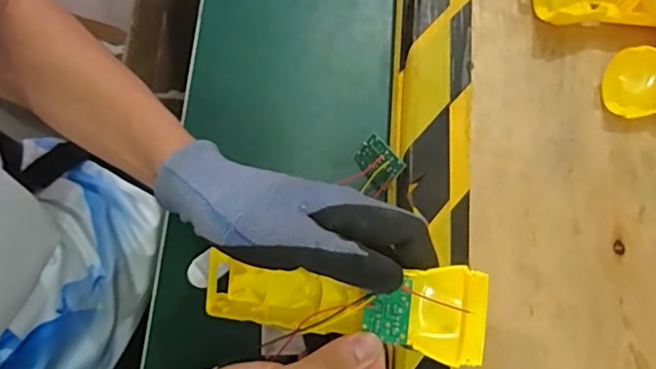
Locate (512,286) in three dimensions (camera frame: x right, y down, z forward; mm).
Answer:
(127, 70, 382)

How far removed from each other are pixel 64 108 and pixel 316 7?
0.208m

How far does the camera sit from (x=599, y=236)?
0.401 meters

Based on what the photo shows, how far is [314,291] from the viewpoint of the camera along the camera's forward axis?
327mm

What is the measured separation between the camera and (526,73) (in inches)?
17.08

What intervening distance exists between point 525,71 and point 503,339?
206 millimetres

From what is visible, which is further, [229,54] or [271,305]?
[229,54]

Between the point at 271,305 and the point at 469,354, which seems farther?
the point at 271,305

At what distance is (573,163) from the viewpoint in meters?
0.415

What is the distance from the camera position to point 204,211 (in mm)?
290

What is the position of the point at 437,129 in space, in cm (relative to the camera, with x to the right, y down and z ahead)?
(8.2, -4.1, 41.3)

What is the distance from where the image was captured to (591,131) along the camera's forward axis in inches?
16.72

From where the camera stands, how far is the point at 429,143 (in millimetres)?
409

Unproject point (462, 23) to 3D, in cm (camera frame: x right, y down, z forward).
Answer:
(10.8, -12.9, 44.4)

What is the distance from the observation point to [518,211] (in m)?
0.401

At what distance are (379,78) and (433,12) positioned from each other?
0.228 feet

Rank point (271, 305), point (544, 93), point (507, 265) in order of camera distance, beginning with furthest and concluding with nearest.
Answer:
1. point (544, 93)
2. point (507, 265)
3. point (271, 305)

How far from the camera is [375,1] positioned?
454 millimetres

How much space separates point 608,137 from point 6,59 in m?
0.441

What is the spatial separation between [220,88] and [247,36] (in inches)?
1.87

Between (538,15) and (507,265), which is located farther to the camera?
(538,15)

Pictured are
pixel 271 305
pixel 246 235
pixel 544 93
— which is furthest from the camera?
pixel 544 93

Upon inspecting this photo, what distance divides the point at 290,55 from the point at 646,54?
0.269 meters
